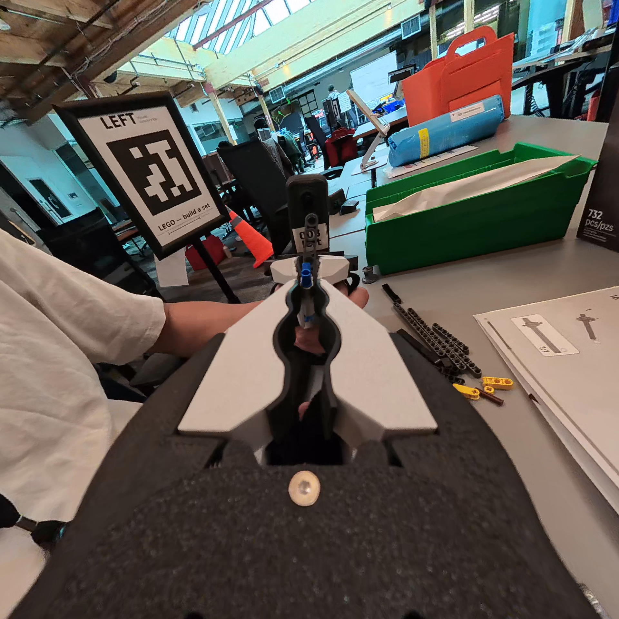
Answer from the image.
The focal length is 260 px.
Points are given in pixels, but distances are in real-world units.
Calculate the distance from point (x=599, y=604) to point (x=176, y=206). Roughly 807 millimetres.
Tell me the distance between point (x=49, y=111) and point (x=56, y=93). Roughly 406 millimetres.
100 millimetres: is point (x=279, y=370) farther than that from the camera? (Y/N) N.
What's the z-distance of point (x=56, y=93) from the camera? Roughly 4500 millimetres.
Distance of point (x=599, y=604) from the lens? Roughly 137 millimetres.
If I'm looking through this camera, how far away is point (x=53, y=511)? Roughly 233 millimetres.
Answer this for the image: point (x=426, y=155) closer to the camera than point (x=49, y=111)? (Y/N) Y.
